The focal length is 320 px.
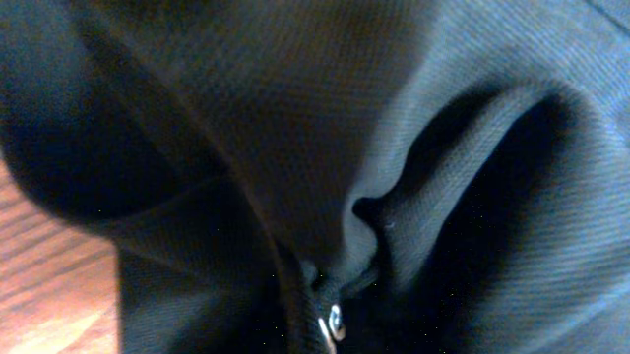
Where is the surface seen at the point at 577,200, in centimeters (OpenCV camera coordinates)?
(6.3, 0.5, 7.7)

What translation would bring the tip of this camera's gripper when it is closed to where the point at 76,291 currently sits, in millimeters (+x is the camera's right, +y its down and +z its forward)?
(-67, -1, -6)

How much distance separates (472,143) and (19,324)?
5.31 inches

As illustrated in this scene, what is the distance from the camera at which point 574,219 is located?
0.077 m

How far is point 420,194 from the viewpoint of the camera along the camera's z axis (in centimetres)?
8.2

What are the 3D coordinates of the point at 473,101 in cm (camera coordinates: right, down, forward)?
(3.9, -1.9, 7.9)

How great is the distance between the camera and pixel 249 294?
3.56 inches

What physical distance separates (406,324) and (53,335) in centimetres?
10.3

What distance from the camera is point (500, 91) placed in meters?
0.079

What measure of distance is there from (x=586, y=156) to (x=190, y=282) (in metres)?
0.106

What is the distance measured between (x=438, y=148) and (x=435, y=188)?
10 millimetres

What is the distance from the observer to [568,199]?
0.252 feet

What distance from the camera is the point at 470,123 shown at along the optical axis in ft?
0.264

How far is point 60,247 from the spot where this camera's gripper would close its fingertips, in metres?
0.070

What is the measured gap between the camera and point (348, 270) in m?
0.083

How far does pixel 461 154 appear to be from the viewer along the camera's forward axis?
0.081 meters

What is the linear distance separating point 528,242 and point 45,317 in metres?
0.133

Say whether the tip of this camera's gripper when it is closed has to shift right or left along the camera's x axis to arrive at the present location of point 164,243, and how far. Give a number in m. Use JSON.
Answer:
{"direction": "left", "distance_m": 0.039}

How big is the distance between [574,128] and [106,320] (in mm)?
136

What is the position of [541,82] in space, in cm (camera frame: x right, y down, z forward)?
(5.6, -2.4, 7.8)

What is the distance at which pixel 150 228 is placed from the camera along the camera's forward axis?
0.083 meters
